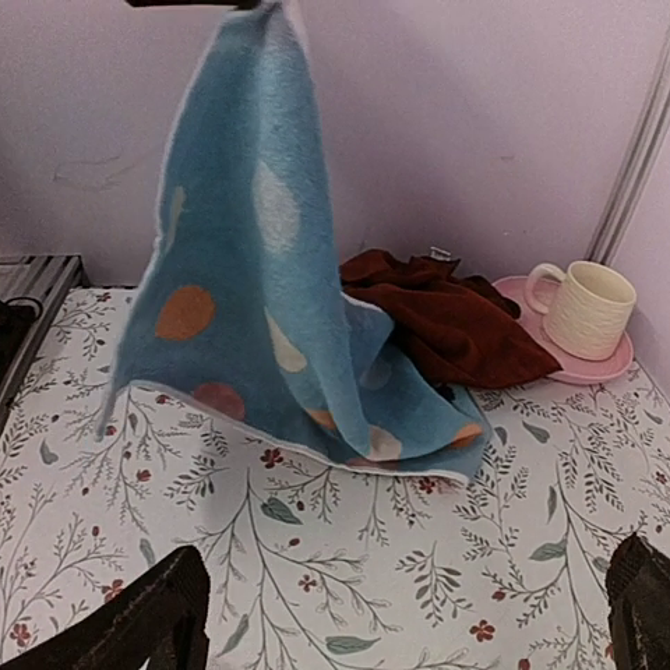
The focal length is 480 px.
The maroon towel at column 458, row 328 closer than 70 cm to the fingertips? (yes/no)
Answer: yes
